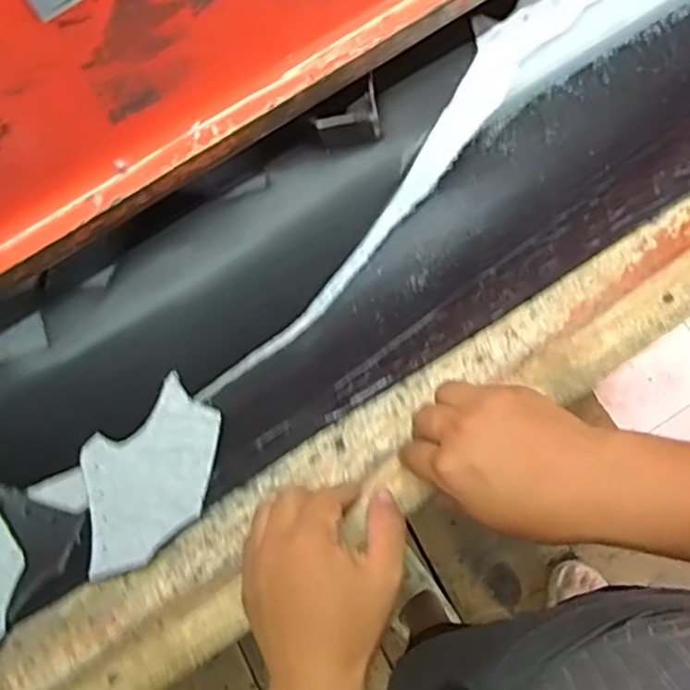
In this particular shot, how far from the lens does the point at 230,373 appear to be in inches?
20.10

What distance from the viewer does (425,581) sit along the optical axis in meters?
1.22

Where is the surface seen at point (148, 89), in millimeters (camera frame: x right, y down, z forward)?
(-122, -158, 416)

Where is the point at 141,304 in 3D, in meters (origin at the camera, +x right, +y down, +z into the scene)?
(-0.153, -0.030, 0.504)

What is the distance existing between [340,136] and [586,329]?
228 millimetres

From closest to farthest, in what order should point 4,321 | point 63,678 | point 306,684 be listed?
1. point 306,684
2. point 63,678
3. point 4,321

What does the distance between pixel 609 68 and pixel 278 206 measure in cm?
30.7

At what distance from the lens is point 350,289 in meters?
0.52

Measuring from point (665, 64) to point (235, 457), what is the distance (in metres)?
0.47

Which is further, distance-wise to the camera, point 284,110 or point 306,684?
point 284,110

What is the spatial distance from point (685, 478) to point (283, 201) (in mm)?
332

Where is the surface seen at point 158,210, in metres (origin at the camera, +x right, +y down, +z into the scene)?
(-0.141, -0.102, 0.507)

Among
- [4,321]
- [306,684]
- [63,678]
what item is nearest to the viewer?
[306,684]

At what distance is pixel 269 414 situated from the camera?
19.41 inches

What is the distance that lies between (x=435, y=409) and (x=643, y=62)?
0.38 metres

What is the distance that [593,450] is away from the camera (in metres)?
0.34

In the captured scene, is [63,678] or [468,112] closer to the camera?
[63,678]

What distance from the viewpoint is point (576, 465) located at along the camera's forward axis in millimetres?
341

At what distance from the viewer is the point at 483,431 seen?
36.1 centimetres

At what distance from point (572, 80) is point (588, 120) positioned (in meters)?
0.04

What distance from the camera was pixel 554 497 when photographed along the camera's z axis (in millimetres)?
341

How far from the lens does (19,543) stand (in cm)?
47.7
